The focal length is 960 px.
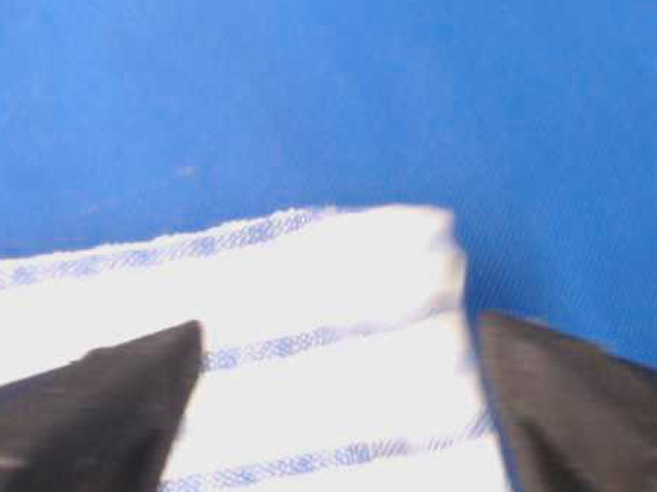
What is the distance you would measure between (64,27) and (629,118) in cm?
14.7

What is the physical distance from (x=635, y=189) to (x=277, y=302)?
96 millimetres

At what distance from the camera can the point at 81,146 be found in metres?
0.237

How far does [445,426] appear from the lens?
0.219 m

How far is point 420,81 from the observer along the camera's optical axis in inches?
9.82

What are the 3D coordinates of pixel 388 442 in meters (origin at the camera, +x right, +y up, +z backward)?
(0.014, -0.045, -0.217)

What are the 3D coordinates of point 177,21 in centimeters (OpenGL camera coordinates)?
(-3.9, 5.7, -25.0)

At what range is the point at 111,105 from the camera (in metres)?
0.241

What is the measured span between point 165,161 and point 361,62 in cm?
5.7

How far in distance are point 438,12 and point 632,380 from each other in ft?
0.541

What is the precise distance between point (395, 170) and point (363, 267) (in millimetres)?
28

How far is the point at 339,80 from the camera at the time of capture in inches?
9.75

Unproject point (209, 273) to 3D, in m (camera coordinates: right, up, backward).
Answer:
(-0.028, -0.006, -0.227)

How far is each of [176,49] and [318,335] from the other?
8.3 cm

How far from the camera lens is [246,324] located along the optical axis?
22.4cm

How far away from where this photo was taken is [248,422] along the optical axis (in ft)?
0.711

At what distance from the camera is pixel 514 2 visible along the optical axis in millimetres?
259

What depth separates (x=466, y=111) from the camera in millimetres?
248
